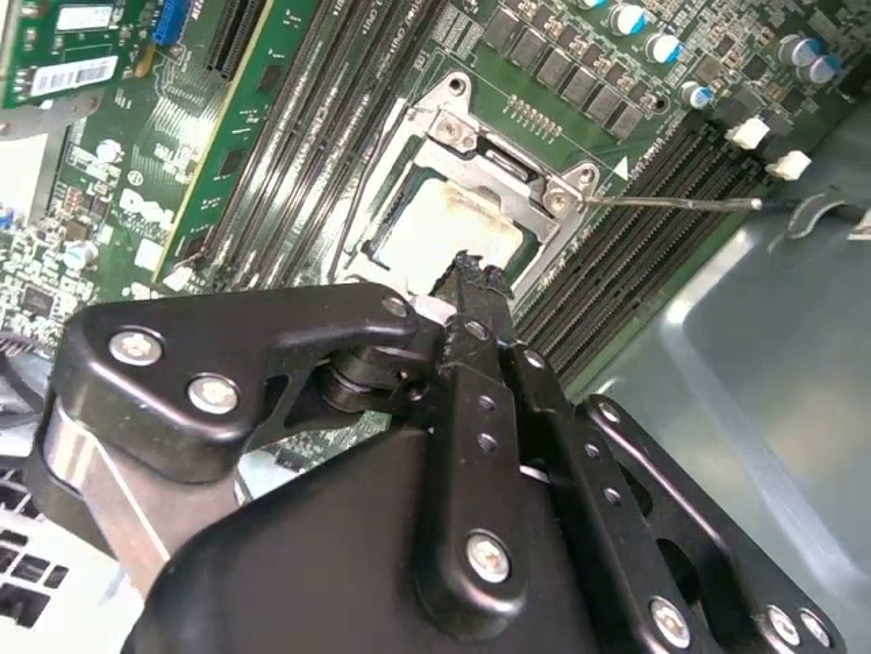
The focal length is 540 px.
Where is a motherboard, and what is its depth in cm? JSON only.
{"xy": [274, 143], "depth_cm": 18.5}
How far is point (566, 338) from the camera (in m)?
0.23
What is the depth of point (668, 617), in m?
0.07
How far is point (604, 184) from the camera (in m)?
0.20
